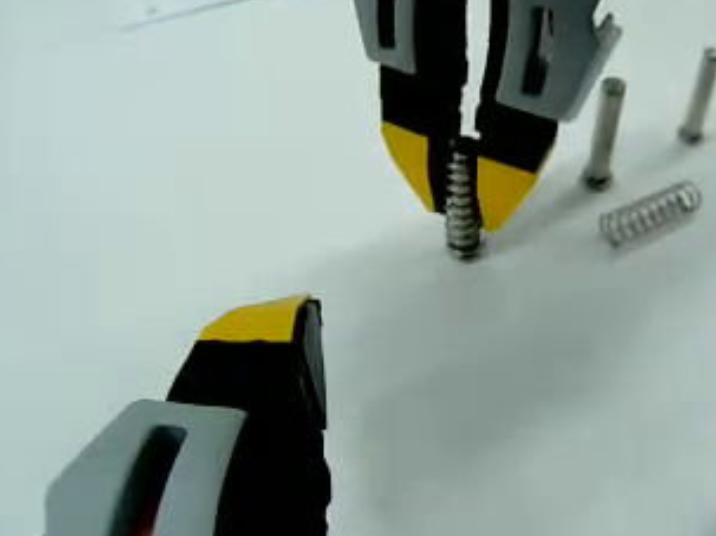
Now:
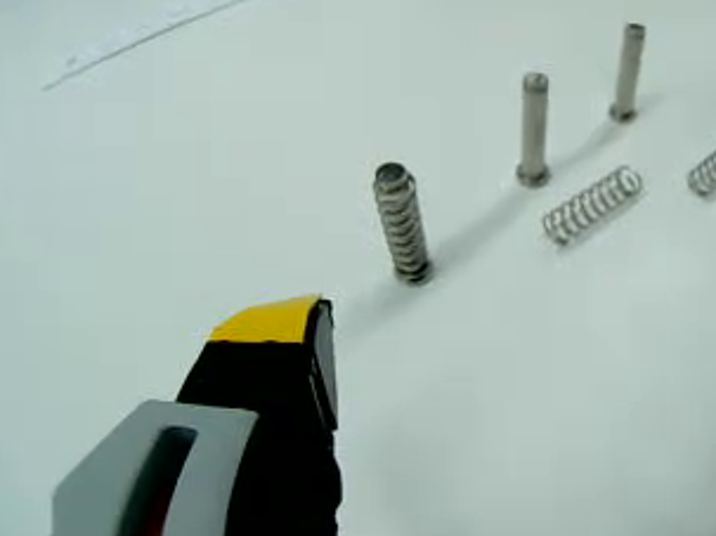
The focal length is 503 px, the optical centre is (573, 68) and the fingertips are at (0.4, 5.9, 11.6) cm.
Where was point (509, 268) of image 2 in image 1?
[562, 262]
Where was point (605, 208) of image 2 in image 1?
[662, 219]
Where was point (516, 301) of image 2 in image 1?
[564, 292]
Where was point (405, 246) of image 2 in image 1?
[461, 220]
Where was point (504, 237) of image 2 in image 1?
[561, 232]
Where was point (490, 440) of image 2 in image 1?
[518, 422]
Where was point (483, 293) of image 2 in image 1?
[534, 283]
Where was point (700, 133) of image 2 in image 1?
out of view
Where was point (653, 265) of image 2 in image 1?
[702, 278]
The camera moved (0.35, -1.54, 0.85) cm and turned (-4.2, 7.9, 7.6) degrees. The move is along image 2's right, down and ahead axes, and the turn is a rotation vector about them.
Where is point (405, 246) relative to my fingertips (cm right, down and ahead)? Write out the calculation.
In image 1: (461, 220)
Lens distortion: too large to triangulate
Depth ~ 17.9 cm
Right of the camera ~ -6.5 cm
Down from the camera ~ 6.9 cm
From the fingertips = (right, down, depth) - fingertips = (-6.5, 6.9, 17.9) - (0.4, 5.9, 11.6) = (-6.9, 1.0, 6.3) cm
Would closing now pinch that exact spot? no
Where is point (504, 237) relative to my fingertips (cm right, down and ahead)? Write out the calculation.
In image 1: (561, 232)
Lens distortion: small
Without the rotation = (561, 232) rotated by (4.2, -7.9, -7.6) degrees = (511, 198)
Disparity in y = 198 - 237 = -39 px
Pixels from centre = 198 - 68 = 130 px
Depth = (focal length * move down - pixels from centre * move ahead) / disparity = (503 * (-1.54) - 130 * 0.85) / (-39) = (-774.62 - 110.5) / (-39) = -885.12 / (-39) = 22.7 cm
Right of the camera ~ -3.3 cm
Down from the camera ~ 8.0 cm
From the fingertips = (right, down, depth) - fingertips = (-3.3, 8.0, 22.7) - (0.4, 5.9, 11.6) = (-3.7, 2.1, 11.1) cm
Would closing now pinch that exact spot? no
